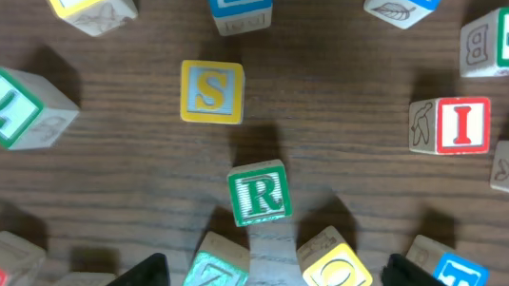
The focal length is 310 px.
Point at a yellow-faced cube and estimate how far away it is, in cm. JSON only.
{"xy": [212, 82], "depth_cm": 15.3}
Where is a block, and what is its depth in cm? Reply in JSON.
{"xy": [338, 276], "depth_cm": 16.7}
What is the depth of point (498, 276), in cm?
20.4
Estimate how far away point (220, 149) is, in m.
0.186
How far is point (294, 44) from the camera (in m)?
0.182
